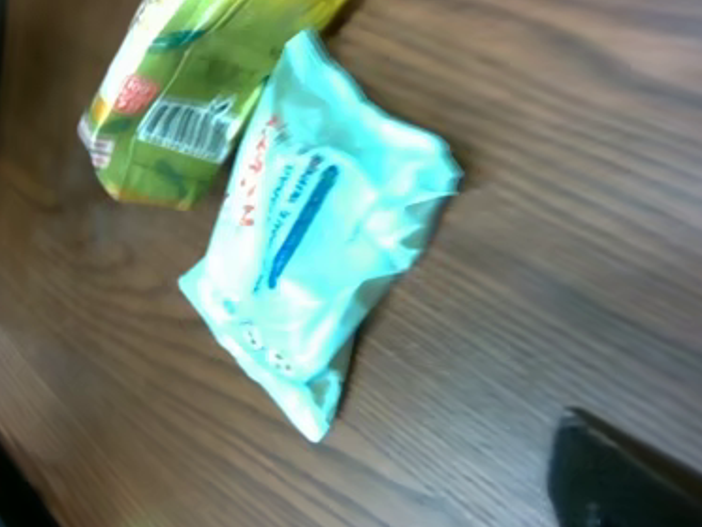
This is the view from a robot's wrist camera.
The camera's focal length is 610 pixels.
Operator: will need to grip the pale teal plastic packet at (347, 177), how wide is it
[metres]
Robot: around 0.065 metres
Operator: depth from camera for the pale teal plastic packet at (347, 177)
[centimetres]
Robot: around 19.4 centimetres
